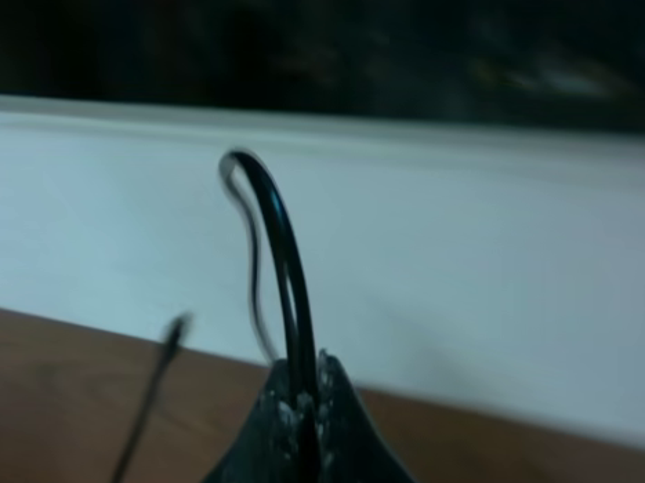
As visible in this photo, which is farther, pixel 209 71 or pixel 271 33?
pixel 209 71

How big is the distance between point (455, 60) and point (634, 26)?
227 mm

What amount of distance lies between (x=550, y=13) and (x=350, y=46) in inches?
10.90

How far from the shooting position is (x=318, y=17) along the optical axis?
0.68 meters

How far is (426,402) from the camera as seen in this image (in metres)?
0.64

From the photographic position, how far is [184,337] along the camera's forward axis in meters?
0.71

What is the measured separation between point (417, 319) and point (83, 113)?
0.52 meters

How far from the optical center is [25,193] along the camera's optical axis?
25.40 inches

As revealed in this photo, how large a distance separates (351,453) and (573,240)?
1.686 ft

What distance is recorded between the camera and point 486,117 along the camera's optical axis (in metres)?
0.70

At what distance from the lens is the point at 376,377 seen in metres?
0.66

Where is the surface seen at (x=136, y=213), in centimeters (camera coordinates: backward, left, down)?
(-61.5, 26.2, -4.0)

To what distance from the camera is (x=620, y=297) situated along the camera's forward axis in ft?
1.71

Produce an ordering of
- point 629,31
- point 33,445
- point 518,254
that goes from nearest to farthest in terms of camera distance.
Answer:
point 518,254
point 33,445
point 629,31

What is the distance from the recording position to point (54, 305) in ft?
2.46

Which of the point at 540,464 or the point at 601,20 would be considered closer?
the point at 540,464

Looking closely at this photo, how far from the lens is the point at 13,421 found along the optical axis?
1.940 feet

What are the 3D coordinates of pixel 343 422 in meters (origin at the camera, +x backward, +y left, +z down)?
(-0.073, -0.003, 0.029)

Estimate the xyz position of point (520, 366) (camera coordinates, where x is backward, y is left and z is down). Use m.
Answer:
(-0.592, -0.254, 0.161)

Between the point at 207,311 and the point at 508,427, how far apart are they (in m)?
0.45

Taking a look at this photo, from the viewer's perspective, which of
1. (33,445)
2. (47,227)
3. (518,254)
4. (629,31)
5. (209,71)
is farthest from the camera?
(209,71)

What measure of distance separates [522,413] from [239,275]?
433 mm
